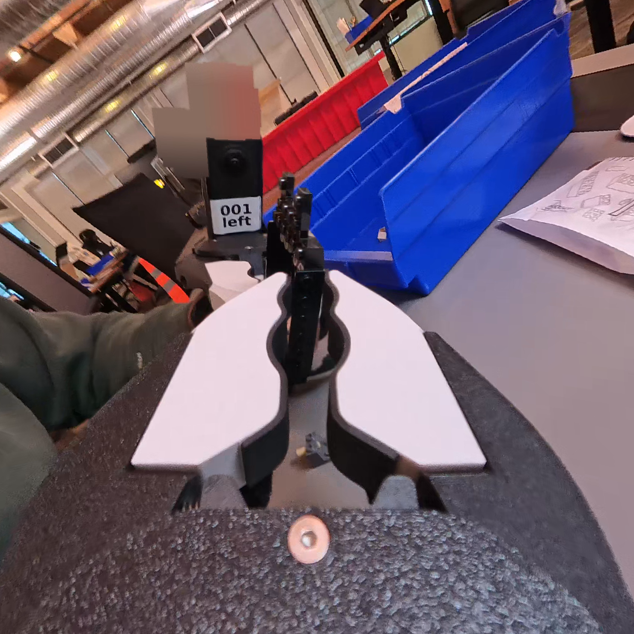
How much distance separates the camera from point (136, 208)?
Seen from the camera, point (136, 208) lies at a depth of 1178 mm.
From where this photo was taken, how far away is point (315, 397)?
From the viewpoint of this photo, point (315, 397) is 275 mm away.
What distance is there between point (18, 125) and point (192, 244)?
A string stretched from point (18, 125) to point (192, 244) would measure 5157 mm.
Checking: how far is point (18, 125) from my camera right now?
In this image, the depth of point (18, 125) is roughly 4068 mm.
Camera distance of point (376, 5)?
From where the picture was taken, point (376, 5) is about 2889 mm away.
